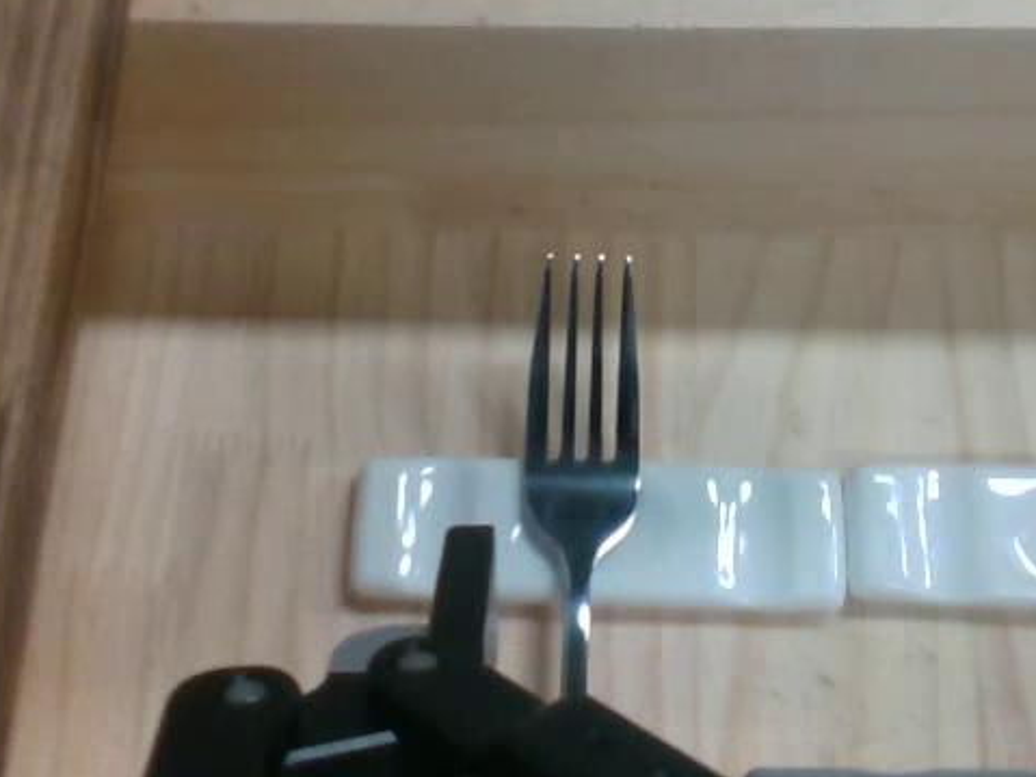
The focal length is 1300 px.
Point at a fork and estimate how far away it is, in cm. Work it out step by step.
Position in the image: (580, 501)
Edge pixels: (524, 476), (636, 476)
Apparent span = 636 - 524 = 112 px
Actual span ≈ 2.6 cm
Distance = focal length × actual span / apparent span = 1300 × 2.6 / 112 = 30.2 cm
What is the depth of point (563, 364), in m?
0.321
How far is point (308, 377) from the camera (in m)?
0.331
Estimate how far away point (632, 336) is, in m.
0.320
